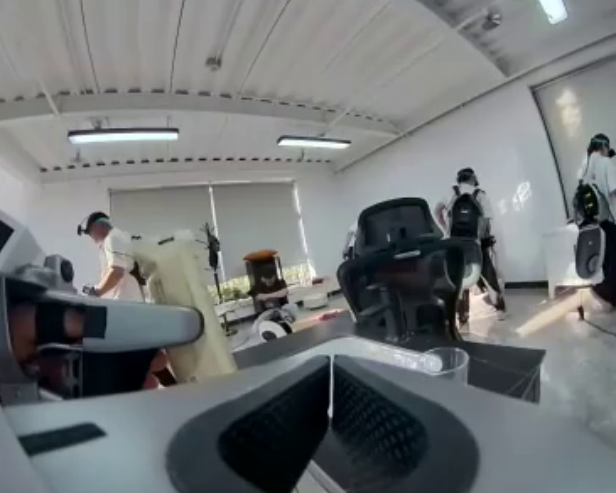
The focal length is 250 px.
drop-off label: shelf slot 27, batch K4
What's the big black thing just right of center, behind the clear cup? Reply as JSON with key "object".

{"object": "office chair"}

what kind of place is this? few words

indoor room with white walls

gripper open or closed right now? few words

closed, or very nearly

Estimate depth: the black office chair at <405, 260>. Answer in a sentence.

The z-distance from the camera to the black office chair at <405, 260> is 0.87 meters.

How much distance separates the camera from point <515, 291>? Answer in a sentence.

The depth of point <515, 291> is 2.63 meters.

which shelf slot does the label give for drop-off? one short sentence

The label gives shelf slot 27.

